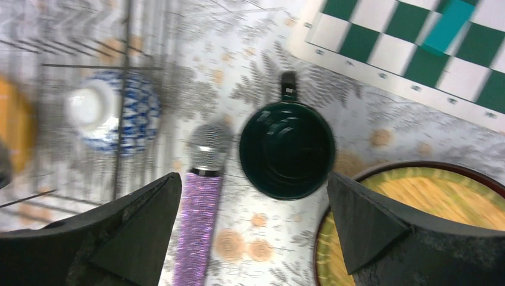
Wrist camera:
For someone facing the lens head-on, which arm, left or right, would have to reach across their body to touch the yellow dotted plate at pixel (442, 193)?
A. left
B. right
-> B. right
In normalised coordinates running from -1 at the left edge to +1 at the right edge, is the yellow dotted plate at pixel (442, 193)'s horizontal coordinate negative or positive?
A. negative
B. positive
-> B. positive
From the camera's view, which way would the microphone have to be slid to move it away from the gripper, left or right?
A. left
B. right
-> A. left
